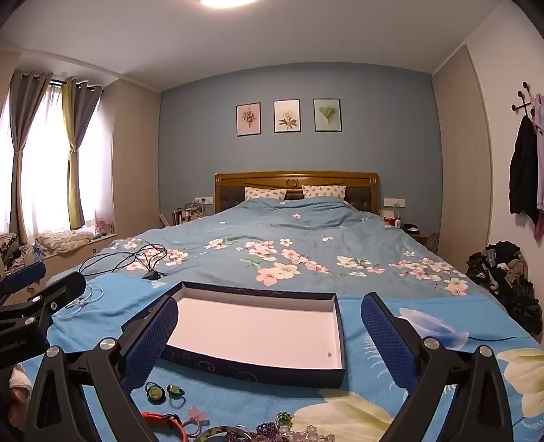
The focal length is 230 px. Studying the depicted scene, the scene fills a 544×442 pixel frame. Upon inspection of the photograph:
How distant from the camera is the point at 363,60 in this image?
76.77 inches

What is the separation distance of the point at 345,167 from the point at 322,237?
1.319 metres

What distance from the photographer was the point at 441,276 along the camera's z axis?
63.2 centimetres

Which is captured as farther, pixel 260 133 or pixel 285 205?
pixel 260 133

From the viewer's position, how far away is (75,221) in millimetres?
1768

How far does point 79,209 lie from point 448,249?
4.061 metres

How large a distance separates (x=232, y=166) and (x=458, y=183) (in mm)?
2521

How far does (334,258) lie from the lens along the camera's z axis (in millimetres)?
931

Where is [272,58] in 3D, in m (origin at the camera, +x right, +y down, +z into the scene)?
(0.017, -1.875, 2.096)

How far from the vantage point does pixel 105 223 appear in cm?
207.9

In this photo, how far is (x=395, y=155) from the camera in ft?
6.977

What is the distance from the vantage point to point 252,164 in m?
2.500

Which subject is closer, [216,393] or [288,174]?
[216,393]

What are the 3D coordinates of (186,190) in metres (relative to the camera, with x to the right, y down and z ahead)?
(-1.100, -0.401, 2.741)

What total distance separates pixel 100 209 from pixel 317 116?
107.46 inches

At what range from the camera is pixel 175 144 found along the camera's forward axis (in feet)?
8.810

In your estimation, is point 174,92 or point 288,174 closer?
point 288,174

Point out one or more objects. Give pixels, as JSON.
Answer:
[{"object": "orange band", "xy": [173, 430]}]
